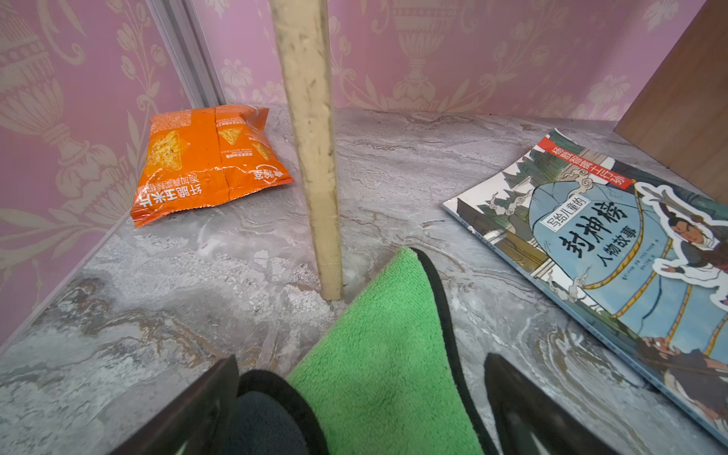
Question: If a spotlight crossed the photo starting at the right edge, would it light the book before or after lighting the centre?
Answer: before

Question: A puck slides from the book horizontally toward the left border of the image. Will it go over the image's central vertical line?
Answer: yes

